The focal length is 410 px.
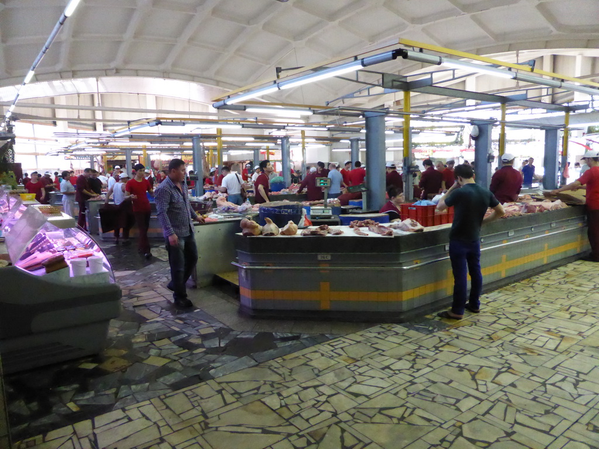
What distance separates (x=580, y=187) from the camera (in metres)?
8.26

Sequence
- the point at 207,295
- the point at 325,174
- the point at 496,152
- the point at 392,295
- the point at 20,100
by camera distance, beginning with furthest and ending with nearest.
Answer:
the point at 20,100 > the point at 496,152 > the point at 325,174 > the point at 207,295 > the point at 392,295

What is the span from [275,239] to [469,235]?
7.50ft

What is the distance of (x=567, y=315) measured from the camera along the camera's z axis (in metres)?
5.09

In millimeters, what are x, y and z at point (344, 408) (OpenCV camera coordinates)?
(349, 1435, 3230)

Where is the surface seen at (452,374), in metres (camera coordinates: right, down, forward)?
(1.37, 1.34, 3.71)

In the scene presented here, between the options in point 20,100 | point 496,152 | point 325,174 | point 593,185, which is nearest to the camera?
point 593,185

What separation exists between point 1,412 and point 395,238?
152 inches

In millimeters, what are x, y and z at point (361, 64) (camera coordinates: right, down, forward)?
(726, -1889, 4871)

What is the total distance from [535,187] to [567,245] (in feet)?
23.2

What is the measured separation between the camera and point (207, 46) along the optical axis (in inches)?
708

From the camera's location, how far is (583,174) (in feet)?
25.1

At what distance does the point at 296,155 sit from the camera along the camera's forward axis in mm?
38094

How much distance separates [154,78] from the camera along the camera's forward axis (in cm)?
2042

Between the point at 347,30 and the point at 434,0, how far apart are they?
11.8 ft

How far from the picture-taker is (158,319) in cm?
531

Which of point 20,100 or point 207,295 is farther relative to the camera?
point 20,100

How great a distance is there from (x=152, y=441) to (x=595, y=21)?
15.7m

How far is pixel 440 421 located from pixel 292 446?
1106 millimetres

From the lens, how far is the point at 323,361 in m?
4.02

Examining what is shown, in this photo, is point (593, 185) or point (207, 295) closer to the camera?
point (207, 295)

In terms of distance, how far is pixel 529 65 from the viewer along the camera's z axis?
716cm
